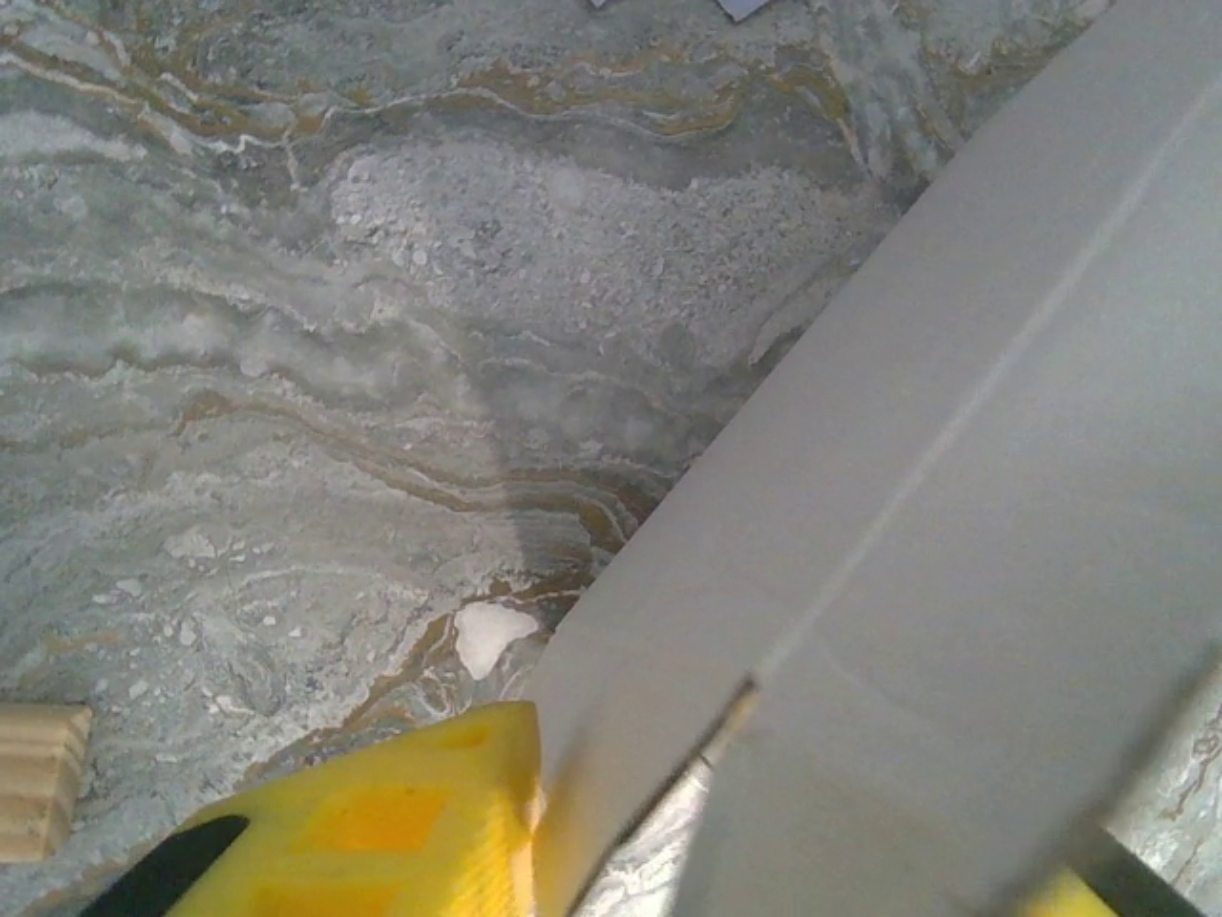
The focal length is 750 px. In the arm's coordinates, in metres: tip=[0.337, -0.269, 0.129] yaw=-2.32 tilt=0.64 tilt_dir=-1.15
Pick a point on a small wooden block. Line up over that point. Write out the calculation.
Small wooden block: pixel (39, 778)
Where the gripper would land: (514, 645)
Offset right in the picture ~ -0.101 m
Offset up in the picture ~ -0.023 m
Picture right, in the arm's axes = (cos(yaw), sin(yaw)) = (cos(-2.32), sin(-2.32)) = (-0.681, -0.732)
Picture up, in the arm's axes = (-sin(yaw), cos(yaw)) = (0.732, -0.681)
Move = offset right * picture right + offset up * picture up = -0.101 * (-0.681, -0.732) + (-0.023) * (0.732, -0.681) = (0.052, 0.090) m
Goal = tip + move = (0.337, -0.269) + (0.052, 0.090) = (0.389, -0.179) m
Length of the move = sqrt(0.052**2 + 0.090**2) = 0.104 m
Lined up already (within 0.02 m)? 0.104 >= 0.02, so no
